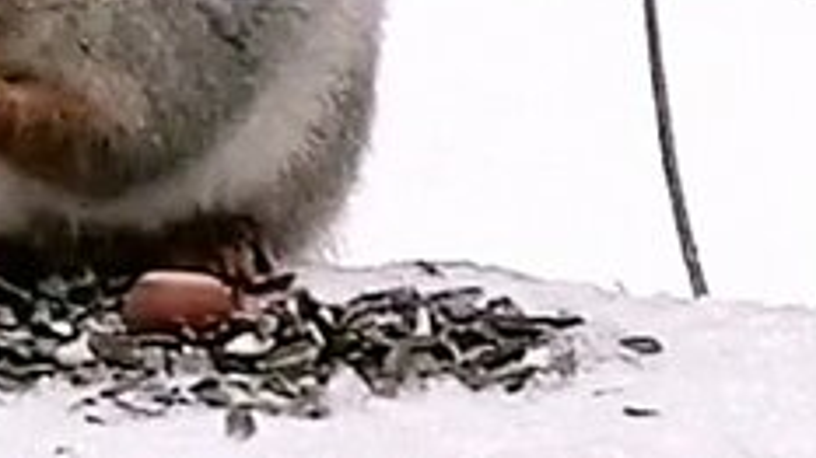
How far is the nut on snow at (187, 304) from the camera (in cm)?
158.3
